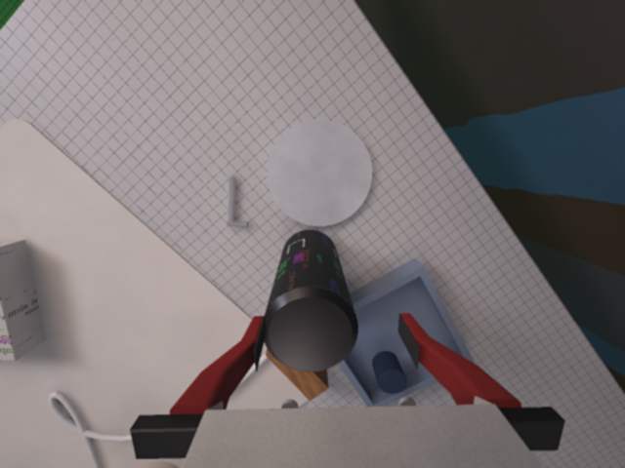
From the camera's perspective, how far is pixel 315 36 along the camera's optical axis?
0.24 m

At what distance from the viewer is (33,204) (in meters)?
0.27

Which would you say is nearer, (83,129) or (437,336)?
(83,129)

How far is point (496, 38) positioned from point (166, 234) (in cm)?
36.3

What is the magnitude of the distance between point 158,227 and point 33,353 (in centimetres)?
20.0

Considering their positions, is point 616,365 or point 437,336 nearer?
point 437,336

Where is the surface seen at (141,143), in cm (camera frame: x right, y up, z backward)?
(-15.1, 8.0, -25.7)

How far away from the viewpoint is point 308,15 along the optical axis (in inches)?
9.21

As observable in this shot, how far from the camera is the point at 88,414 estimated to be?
328 millimetres

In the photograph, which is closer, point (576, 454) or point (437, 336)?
point (437, 336)

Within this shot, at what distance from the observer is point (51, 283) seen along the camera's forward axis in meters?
0.29

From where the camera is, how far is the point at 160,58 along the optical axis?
0.789ft

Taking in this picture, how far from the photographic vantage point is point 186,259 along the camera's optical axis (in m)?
0.28

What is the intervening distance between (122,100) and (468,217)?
327mm

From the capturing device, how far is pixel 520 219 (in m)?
0.49

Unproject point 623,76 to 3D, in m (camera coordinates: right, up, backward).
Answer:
(0.219, 0.111, -0.205)

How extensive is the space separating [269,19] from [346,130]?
107 mm
